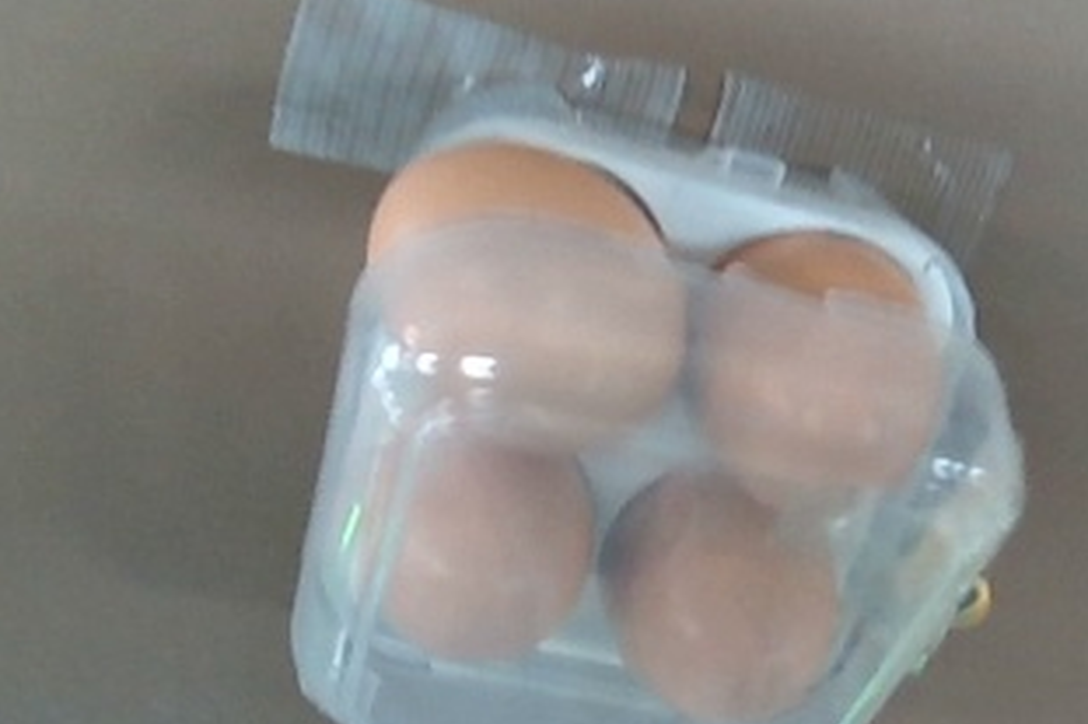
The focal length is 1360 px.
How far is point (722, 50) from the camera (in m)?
0.23
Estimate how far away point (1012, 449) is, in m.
0.24
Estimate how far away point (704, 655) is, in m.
0.24
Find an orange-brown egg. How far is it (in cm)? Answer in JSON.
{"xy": [725, 603], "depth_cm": 23.8}
